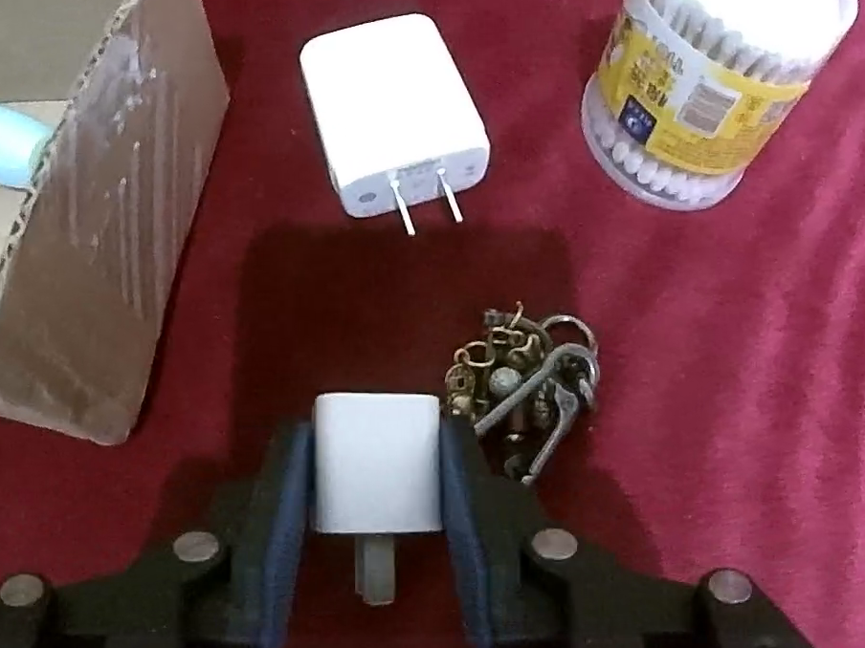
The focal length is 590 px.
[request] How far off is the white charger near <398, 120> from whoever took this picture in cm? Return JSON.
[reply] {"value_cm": 14.8}
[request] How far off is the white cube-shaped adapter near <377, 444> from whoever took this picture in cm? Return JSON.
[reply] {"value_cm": 11.2}
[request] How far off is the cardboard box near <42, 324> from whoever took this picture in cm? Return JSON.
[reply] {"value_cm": 9.3}
